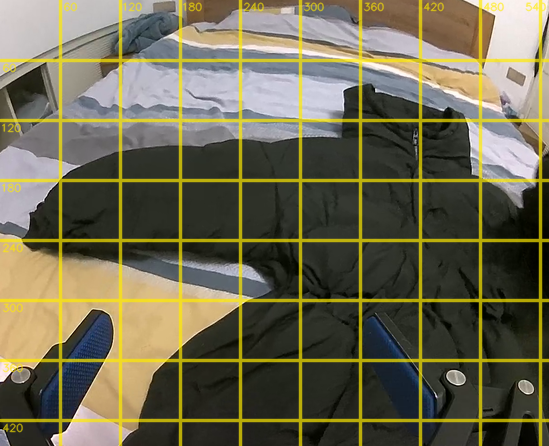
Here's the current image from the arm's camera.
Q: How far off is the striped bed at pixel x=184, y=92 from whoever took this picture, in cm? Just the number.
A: 65.1
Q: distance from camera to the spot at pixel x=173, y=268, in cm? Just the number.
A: 30.5
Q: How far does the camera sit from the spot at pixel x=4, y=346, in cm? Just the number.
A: 19.8
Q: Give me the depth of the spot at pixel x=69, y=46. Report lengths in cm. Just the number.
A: 101.6
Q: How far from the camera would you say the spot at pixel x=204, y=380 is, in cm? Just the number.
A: 19.7
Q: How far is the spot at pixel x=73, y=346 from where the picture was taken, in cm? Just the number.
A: 7.0
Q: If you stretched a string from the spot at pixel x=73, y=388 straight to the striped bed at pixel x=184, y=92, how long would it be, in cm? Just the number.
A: 71.2
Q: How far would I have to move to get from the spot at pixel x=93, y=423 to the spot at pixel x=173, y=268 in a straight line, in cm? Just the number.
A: 18.6
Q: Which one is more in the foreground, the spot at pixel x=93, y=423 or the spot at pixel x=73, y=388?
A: spot at pixel x=73, y=388
